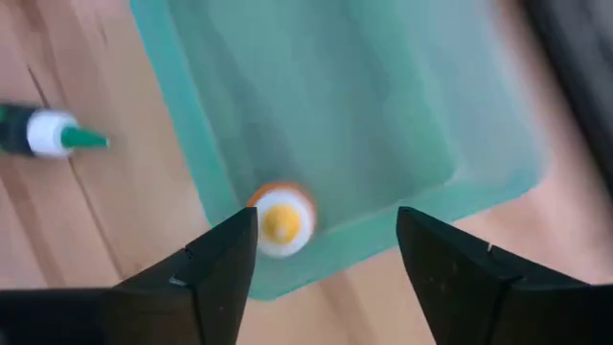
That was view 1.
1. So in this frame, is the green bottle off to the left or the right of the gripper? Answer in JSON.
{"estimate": "left"}
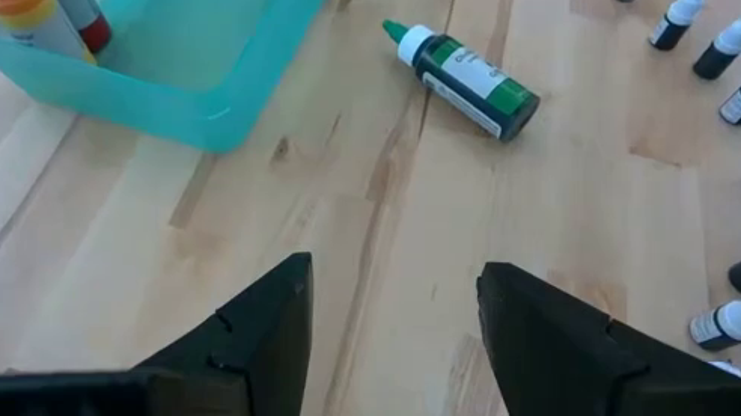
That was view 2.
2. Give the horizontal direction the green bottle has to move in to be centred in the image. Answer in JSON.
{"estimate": "left"}
